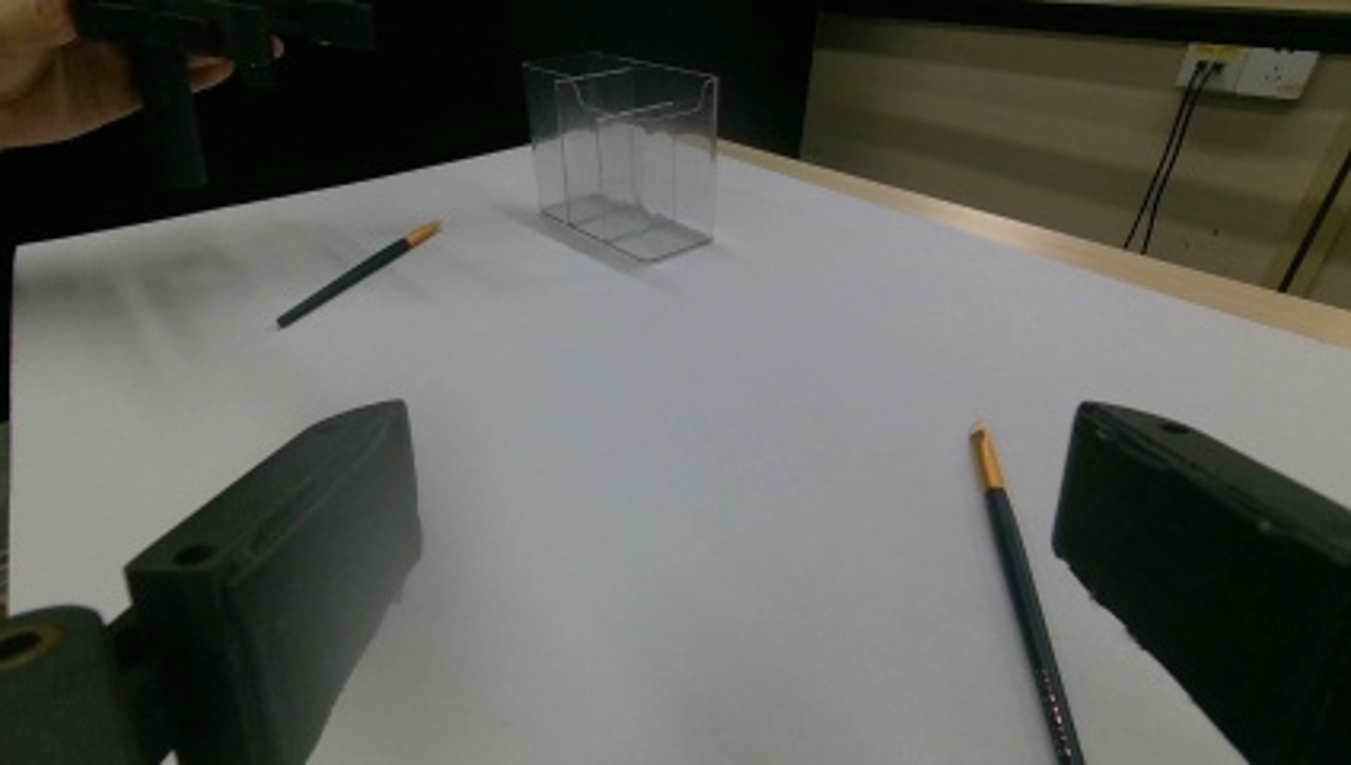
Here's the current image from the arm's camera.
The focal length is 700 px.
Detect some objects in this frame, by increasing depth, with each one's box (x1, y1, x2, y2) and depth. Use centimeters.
1. dark green pencil: [972, 424, 1083, 765]; 23.2 cm
2. clear plastic pen holder: [523, 54, 717, 261]; 39.0 cm

